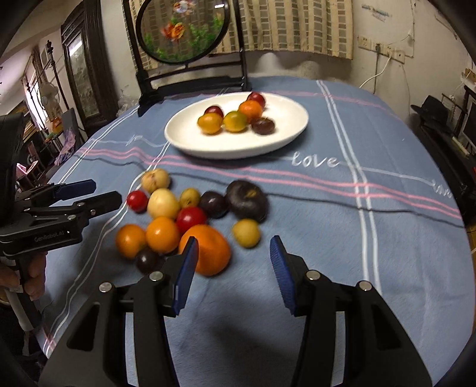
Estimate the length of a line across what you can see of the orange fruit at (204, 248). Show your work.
Actual size: about 4.3 cm
Opposite edges: (188, 229), (222, 269)
Size in pixels = sqrt((222 - 188)^2 + (269 - 229)^2) = 52 px
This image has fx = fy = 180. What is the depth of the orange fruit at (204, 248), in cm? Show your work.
Distance from the camera = focal length * actual size / size in pixels = 180 * 4.3 / 52 = 14.9 cm
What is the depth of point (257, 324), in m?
0.117
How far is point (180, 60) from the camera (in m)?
0.416
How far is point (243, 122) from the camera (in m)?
0.286
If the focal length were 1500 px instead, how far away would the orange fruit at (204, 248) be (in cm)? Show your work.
Distance from the camera = focal length * actual size / size in pixels = 1500 * 4.3 / 52 = 124.0 cm
